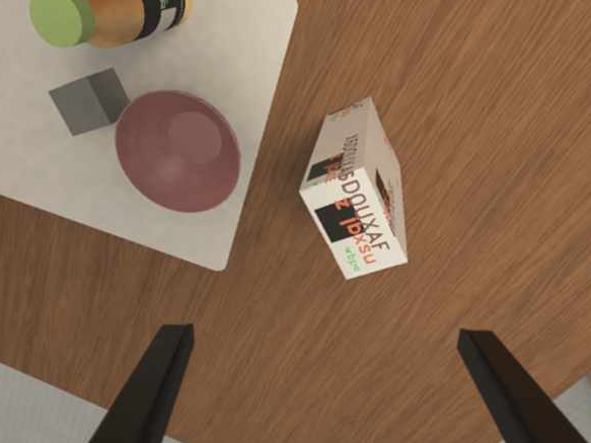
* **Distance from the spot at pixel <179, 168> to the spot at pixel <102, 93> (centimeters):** 9.2
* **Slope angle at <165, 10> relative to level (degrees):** 90
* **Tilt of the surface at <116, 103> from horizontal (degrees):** 90
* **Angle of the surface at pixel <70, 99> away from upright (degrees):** 90
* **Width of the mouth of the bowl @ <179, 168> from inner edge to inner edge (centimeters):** 10.8
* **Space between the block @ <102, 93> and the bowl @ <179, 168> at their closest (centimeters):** 0.9
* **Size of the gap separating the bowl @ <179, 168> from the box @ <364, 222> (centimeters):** 6.7
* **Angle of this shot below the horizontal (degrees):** 57
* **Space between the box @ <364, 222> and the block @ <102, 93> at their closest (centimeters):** 17.9
